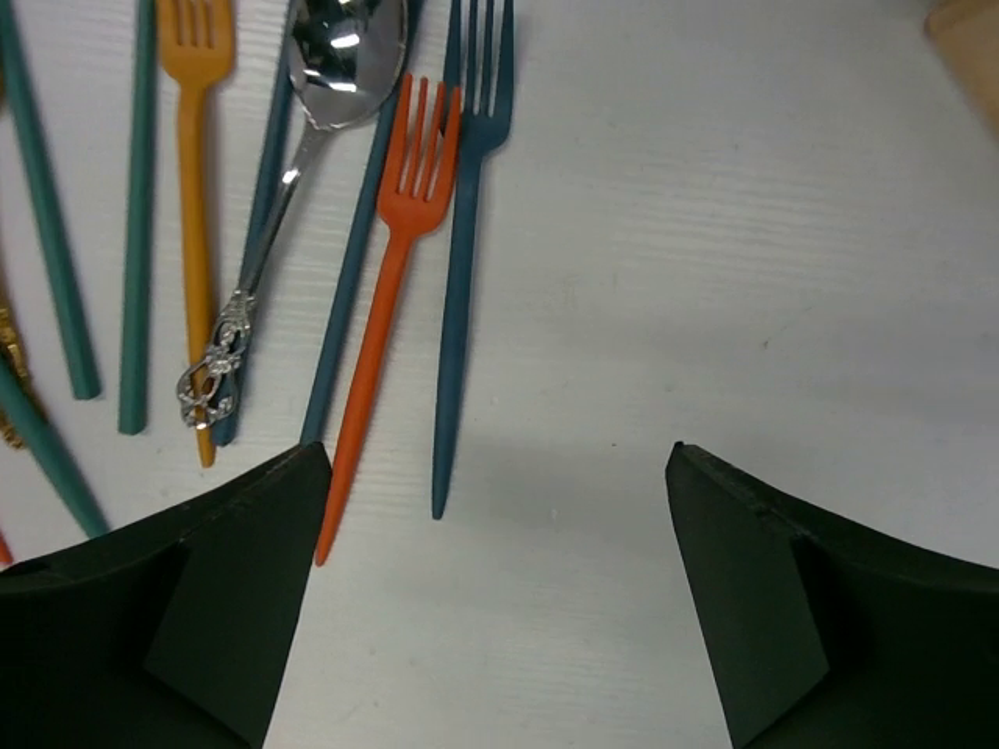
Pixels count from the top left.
From where this photo was taken, how far away is the silver spoon in centimetres? Number only.
=> 17.7
Project the fingertip-to-teal handle seen at (x=78, y=350) vector onto the approach axis: how long is it in centimetres? Number only.
=> 6.3
If you want to line up with the teal handle seen at (x=78, y=350), is it a left or a right move?
=> left
What is the fingertip distance to the orange handle seen at (x=394, y=266) in centimetres? Number only.
=> 8.3
Relative to my fingertips, how far to the side is the silver spoon in centimetres? Number only. Positive means right.
=> -4.4
